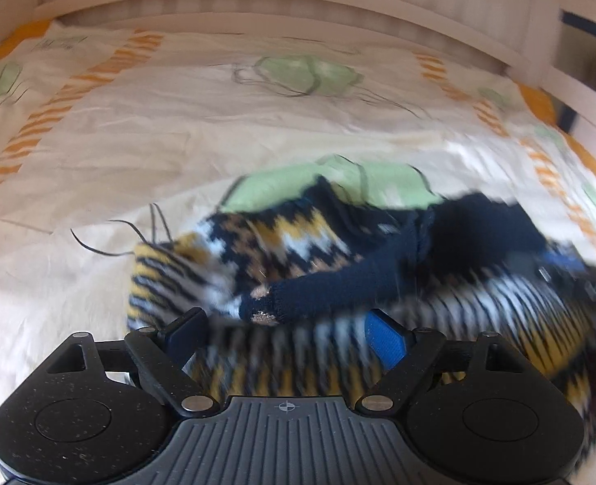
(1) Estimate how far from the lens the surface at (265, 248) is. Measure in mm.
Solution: Close to 188 millimeters.
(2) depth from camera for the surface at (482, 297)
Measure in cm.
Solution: Around 17.6 centimeters.
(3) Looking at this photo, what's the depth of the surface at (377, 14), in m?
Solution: 0.695 meters.
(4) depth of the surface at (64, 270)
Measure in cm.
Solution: 15.6 centimeters.
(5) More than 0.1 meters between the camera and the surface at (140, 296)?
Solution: yes
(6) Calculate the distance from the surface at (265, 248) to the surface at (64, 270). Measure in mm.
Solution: Straight line: 138 millimeters.
